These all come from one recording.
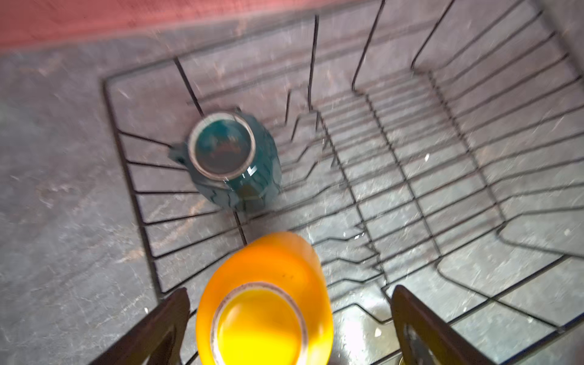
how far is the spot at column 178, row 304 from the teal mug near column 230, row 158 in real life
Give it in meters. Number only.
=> 0.087
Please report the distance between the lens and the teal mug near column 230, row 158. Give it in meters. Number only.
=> 0.146
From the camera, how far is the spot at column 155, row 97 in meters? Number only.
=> 0.295
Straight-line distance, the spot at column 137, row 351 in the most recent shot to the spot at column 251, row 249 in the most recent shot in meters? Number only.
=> 0.068
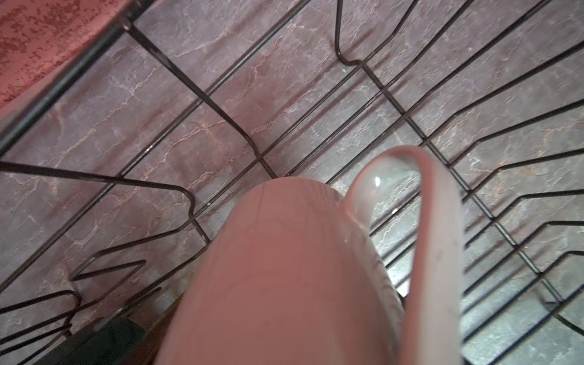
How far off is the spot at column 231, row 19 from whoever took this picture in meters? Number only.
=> 0.196
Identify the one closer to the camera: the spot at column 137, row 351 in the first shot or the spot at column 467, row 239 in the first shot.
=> spot at column 137, row 351 in the first shot
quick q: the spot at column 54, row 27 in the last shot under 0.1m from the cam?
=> no
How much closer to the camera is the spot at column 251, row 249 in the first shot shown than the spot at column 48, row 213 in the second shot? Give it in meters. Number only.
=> 0.080
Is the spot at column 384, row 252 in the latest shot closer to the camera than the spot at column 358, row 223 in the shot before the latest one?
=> yes
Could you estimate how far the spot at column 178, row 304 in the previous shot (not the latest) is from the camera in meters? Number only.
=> 0.086
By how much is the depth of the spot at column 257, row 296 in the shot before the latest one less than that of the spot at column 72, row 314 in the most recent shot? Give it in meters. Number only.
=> 0.095
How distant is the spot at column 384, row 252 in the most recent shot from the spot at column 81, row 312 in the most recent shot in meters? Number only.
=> 0.298
